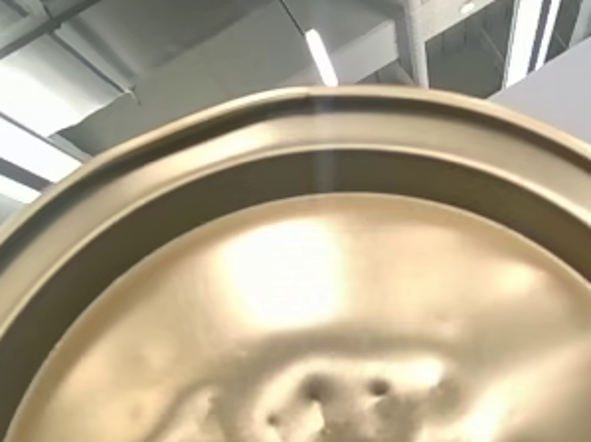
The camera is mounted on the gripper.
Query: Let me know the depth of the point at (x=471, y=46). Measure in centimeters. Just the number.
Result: 392.2
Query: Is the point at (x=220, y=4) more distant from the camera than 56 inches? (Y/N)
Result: Y.
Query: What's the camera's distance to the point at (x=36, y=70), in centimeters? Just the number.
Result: 239.9
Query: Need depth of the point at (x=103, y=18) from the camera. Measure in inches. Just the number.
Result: 91.1
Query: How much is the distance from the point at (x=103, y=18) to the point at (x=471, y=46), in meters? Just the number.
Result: 2.164
